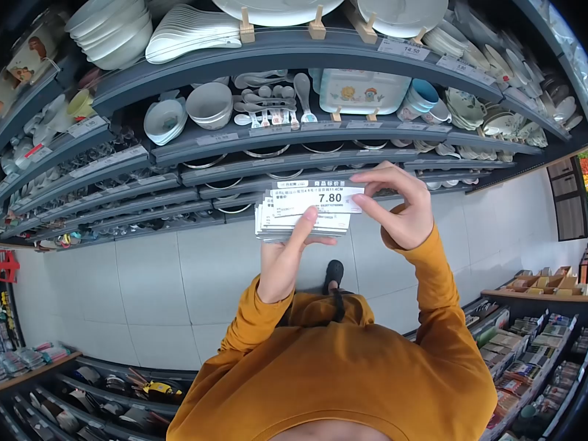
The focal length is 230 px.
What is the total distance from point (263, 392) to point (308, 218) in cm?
21.6

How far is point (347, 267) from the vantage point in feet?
4.955

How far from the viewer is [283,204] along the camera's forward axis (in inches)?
9.54

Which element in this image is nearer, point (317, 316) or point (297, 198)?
point (297, 198)

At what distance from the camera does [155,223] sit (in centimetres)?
121.0

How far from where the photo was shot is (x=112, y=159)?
421 millimetres

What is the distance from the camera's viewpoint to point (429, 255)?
241 millimetres

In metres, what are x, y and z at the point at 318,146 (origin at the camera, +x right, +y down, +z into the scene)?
(0.085, -0.248, 0.725)

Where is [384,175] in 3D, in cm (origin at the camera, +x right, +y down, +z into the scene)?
(9.2, -4.6, 21.2)

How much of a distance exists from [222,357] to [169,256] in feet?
4.315

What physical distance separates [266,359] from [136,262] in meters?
1.569

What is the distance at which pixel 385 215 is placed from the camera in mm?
231

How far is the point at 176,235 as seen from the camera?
1422 millimetres

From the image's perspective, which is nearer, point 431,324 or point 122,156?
point 431,324

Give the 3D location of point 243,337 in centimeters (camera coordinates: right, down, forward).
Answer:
(-8.1, 19.3, 32.9)

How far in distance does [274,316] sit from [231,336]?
0.382 feet

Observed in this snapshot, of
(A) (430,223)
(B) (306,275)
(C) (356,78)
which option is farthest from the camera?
(B) (306,275)

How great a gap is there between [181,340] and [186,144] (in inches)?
58.79

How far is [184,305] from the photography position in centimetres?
136.9

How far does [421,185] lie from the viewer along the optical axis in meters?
0.209

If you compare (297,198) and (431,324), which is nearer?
(297,198)

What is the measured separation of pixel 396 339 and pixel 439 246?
0.554 ft

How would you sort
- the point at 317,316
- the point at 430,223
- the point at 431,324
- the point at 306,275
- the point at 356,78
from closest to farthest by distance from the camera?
the point at 430,223 → the point at 431,324 → the point at 356,78 → the point at 317,316 → the point at 306,275
